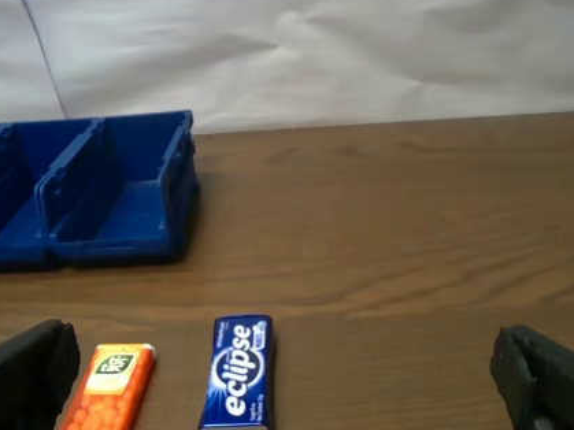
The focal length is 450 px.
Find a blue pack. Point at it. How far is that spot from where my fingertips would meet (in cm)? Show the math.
Where the fingertips would meet: at (290, 325), depth ~ 9.9 cm
Blue pack: at (240, 369), depth ~ 26.0 cm
Forward = object depth - fingertip depth = 26.0 - 9.9 = 16.1 cm
Right of the fingertips ~ -2.9 cm
Down from the fingertips ~ 7.5 cm
Straight-line distance = sqrt(forward**2 + right**2 + down**2) = sqrt(16.1**2 + (-2.9)**2 + 7.5**2) = 18.0 cm
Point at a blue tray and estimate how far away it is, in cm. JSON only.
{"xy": [45, 197], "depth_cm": 34.6}
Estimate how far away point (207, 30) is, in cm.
52.8
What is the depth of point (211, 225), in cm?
42.7
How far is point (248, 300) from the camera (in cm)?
33.8
